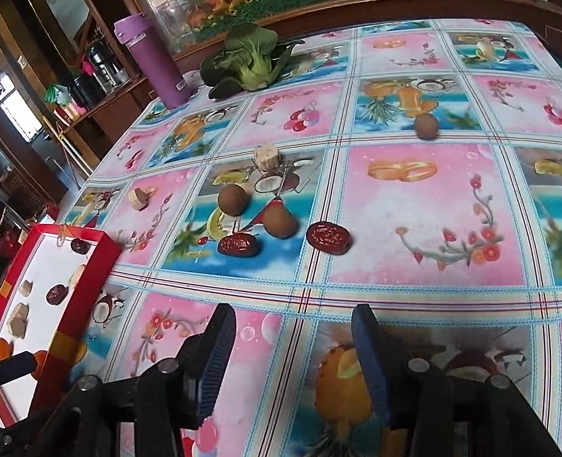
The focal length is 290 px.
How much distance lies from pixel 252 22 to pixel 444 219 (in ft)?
4.165

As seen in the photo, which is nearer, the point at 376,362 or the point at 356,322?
the point at 376,362

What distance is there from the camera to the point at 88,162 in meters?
1.834

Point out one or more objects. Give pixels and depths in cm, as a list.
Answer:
- lone brown fruit (426, 126): 19.7 cm

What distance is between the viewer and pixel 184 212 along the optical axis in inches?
10.49

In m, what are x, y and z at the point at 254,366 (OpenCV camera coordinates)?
(-0.016, 0.078, 0.150)

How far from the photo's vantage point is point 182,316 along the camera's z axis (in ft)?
0.624

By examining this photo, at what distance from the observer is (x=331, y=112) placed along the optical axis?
282 mm

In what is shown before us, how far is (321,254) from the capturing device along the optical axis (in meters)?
0.182

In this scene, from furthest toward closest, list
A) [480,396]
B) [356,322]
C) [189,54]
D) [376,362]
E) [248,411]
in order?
1. [189,54]
2. [248,411]
3. [356,322]
4. [376,362]
5. [480,396]

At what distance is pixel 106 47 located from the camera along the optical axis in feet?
4.259

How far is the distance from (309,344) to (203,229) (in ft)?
0.451

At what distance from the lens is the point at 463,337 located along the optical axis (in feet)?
0.386

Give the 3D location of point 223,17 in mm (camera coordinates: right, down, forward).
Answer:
(-279, -977, 1053)

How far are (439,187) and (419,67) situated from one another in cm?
22.3

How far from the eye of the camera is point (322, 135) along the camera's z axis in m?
0.261

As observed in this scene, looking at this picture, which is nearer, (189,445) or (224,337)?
(224,337)

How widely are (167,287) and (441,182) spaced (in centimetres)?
22.3
